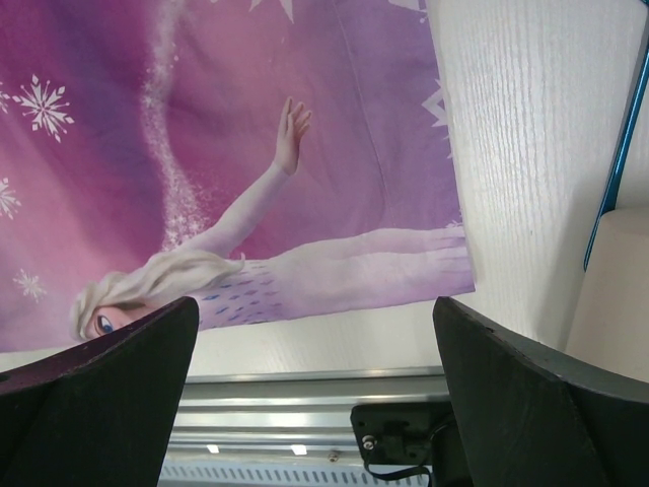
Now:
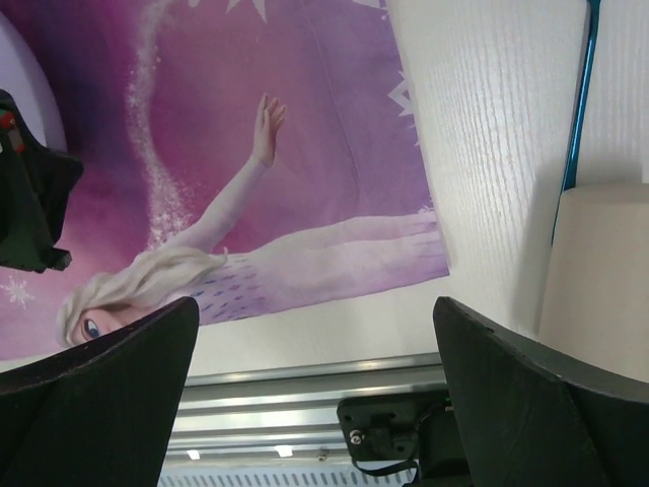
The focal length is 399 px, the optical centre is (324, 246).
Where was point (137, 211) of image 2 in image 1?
[152, 213]
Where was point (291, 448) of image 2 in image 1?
[305, 448]
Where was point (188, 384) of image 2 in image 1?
[203, 382]
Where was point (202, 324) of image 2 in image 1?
[215, 326]
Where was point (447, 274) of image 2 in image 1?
[472, 290]
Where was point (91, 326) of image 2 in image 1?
[105, 322]
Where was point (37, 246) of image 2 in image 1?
moved
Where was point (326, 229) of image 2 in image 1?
[347, 240]
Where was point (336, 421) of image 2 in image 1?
[349, 425]
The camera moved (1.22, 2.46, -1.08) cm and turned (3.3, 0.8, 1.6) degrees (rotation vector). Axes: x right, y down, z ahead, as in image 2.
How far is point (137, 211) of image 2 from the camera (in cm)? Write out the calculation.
In image 1: (152, 213)
Lens distortion: small
Without the rotation = (152, 213) rotated by (-3.3, -0.8, -1.6) degrees = (145, 241)
Shift in y = 241 - 211 = 30 px
Pixels from centre = 241 - 246 = -5 px
Depth = (focal length * move down - pixels from centre * move ahead) / shift = (399 * 2.46 - (-5) * (-1.08)) / 30 = (981.54 - 5.4) / 30 = 976.14 / 30 = 32.5 cm
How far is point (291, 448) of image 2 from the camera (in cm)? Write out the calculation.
In image 1: (305, 448)
Lens distortion: small
Without the rotation = (305, 448) rotated by (-3.3, -0.8, -1.6) degrees = (305, 478)
Shift in y = 478 - 448 = 30 px
Pixels from centre = 478 - 246 = 232 px
Depth = (focal length * move down - pixels from centre * move ahead) / shift = (399 * 2.46 - 232 * (-1.08)) / 30 = (981.54 - (-250.56)) / 30 = 1232.1 / 30 = 41.1 cm
